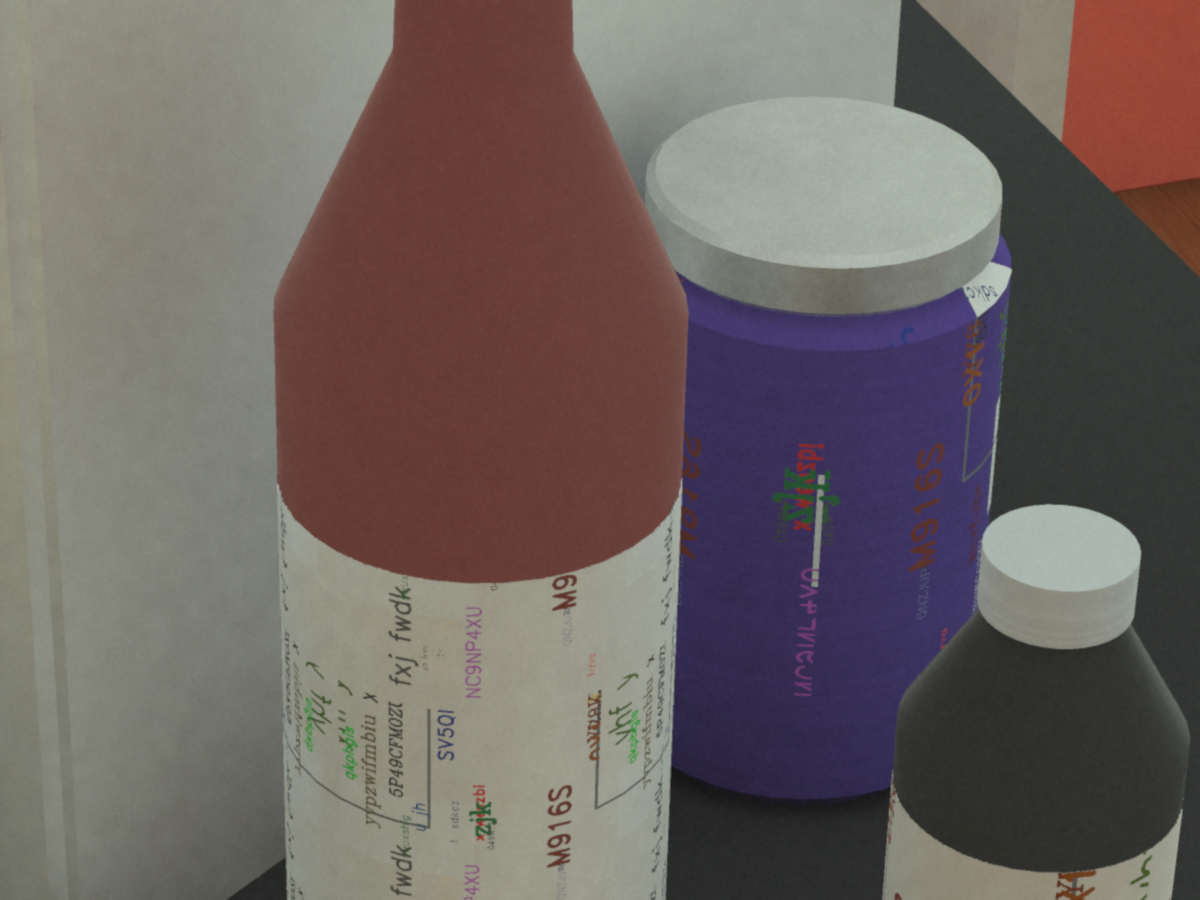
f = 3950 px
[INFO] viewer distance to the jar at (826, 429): 0.85 m
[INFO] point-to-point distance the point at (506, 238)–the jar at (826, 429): 0.17 m
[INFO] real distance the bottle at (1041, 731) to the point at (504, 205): 0.15 m
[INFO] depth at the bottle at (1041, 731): 0.75 m
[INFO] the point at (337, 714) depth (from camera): 0.74 m
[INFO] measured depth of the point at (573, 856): 0.75 m
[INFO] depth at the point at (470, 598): 0.71 m
